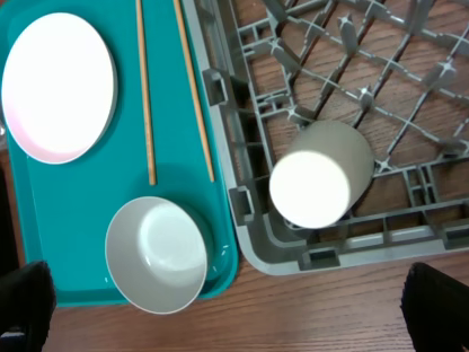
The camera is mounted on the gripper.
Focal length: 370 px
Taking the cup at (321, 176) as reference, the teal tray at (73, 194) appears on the left side in the photo.
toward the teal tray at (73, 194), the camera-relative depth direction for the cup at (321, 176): farther
